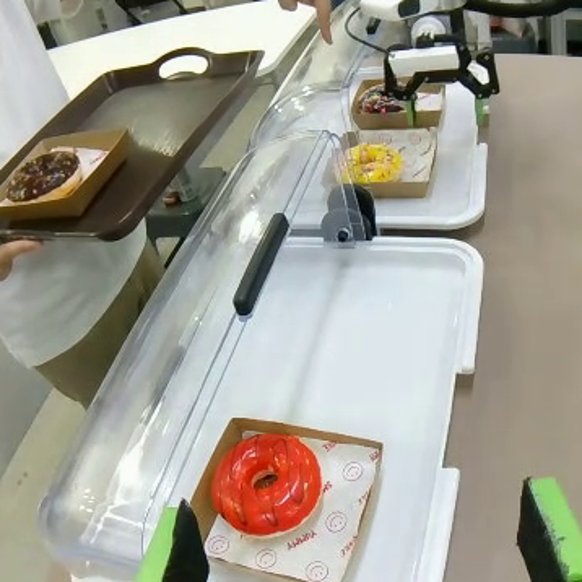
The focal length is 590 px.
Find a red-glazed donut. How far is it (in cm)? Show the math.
Pixel: (267, 488)
Opposite edges: (212, 485), (321, 485)
Apparent span = 321 - 212 = 109 px
Actual span ~ 9.1 cm
Depth = focal length * actual span / apparent span = 590 * 9.1 / 109 = 49.3 cm
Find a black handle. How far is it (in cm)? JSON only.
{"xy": [264, 257], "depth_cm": 40.2}
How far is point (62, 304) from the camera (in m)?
0.779
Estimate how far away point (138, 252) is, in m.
0.900
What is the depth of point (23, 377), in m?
2.018
